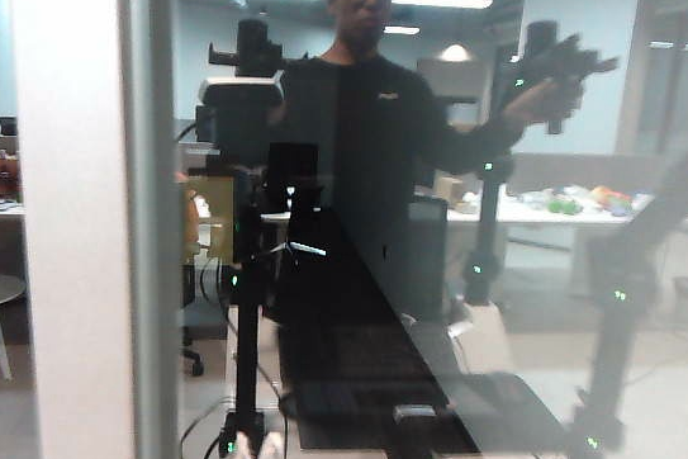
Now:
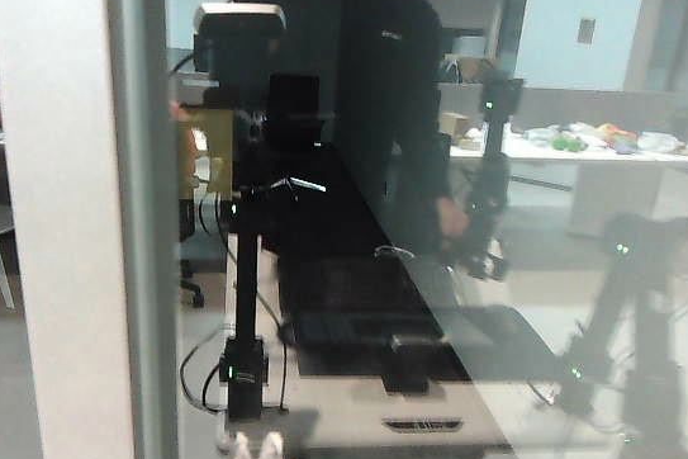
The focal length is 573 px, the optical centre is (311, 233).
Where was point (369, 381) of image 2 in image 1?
[372, 454]
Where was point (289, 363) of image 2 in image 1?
[290, 436]
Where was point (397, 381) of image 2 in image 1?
[401, 454]
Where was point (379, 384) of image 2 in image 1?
[382, 458]
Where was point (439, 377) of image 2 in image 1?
[443, 449]
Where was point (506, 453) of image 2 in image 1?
out of view
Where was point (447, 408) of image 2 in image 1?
out of view
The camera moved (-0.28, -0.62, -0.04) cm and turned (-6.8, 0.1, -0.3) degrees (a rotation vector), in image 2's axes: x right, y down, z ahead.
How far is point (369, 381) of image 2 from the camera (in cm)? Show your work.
Same point in image 1: (372, 454)
Lens distortion: small
With the camera's turn undone = (372, 454) rotated by (6.8, -0.1, 0.3) degrees = (368, 379)
Shift in y = 379 - 381 = -2 px, too small to triangulate
Estimated depth: about 113.8 cm
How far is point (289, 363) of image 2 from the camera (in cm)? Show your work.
Same point in image 1: (290, 436)
Lens distortion: small
With the camera's turn undone = (290, 436) rotated by (6.8, -0.1, 0.3) degrees = (289, 362)
Shift in y = 362 - 363 = -1 px, too small to triangulate
Estimated depth: about 118.4 cm
